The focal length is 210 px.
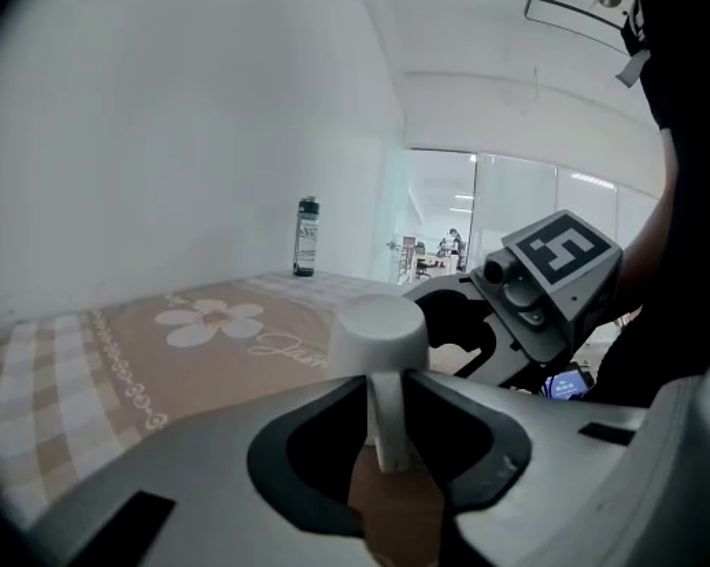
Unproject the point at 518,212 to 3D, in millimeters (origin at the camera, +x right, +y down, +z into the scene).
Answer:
(2217, -955, 2184)

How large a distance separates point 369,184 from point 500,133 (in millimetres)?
2173

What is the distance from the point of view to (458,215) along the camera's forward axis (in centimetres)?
263.6

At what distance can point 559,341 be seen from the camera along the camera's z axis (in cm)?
9.1

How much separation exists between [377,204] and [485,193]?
1.79 m

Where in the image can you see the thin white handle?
(388, 427)

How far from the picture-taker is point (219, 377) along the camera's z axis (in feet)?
0.62

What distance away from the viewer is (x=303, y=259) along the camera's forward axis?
68.8cm

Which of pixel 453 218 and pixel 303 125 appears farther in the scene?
pixel 453 218

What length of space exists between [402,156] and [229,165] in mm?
2255

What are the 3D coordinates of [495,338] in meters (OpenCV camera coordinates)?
(0.095, 0.040, 0.120)

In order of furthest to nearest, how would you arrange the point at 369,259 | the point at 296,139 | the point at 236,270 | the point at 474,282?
the point at 369,259, the point at 296,139, the point at 236,270, the point at 474,282

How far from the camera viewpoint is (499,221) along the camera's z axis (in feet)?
7.65

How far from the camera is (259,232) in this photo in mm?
609

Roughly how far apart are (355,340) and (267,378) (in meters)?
0.15

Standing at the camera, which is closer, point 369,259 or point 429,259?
point 369,259

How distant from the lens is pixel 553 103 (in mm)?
1384

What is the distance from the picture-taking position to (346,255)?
1.25 meters
